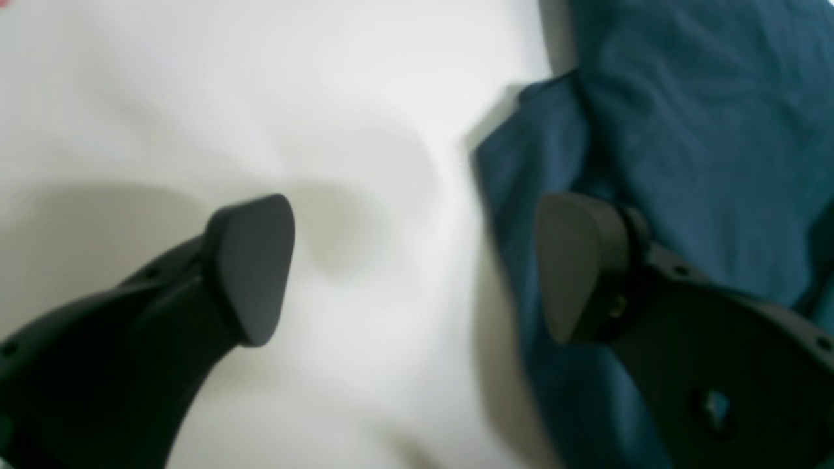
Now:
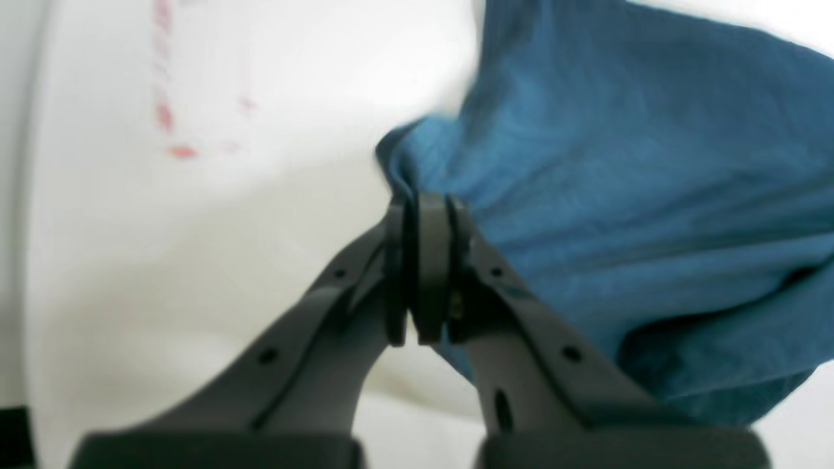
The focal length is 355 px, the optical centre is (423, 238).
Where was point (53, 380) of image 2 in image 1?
out of view
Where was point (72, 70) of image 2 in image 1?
out of view
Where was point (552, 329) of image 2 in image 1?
on the gripper
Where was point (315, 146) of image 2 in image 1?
[179, 24]
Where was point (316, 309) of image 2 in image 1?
on the gripper
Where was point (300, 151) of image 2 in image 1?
[147, 27]
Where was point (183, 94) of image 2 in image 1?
out of view
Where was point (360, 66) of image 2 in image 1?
out of view
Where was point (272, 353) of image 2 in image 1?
on the gripper
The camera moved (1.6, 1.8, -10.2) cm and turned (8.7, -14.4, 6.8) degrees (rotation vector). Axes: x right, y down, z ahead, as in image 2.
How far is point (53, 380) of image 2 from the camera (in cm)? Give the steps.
Match in image 1: out of view, so can't triangulate
Estimated depth ≈ 29.1 cm
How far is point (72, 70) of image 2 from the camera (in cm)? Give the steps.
Match in image 1: out of view, so can't triangulate
Estimated depth ≈ 32.8 cm
